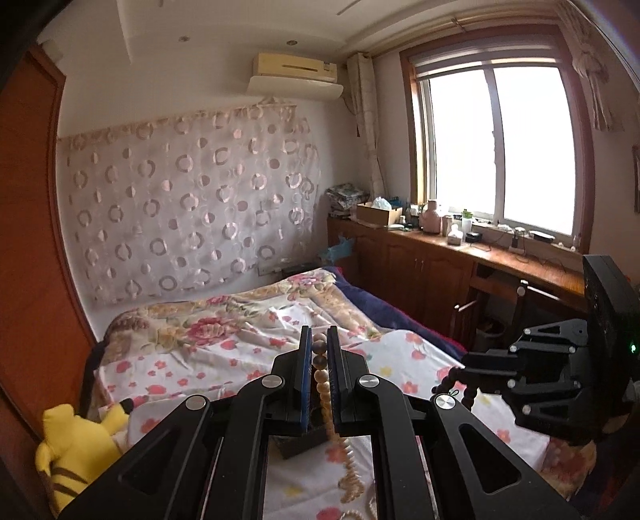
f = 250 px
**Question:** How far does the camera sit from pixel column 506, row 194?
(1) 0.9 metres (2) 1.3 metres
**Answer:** (2)

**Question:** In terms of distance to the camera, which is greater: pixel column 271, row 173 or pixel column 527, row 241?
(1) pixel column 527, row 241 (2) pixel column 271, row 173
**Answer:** (2)

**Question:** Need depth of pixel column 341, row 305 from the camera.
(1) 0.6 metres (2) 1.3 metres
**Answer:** (2)

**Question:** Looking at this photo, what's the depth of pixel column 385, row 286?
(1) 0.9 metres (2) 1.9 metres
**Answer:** (2)

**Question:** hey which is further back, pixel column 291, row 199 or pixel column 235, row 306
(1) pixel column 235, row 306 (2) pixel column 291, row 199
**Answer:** (2)

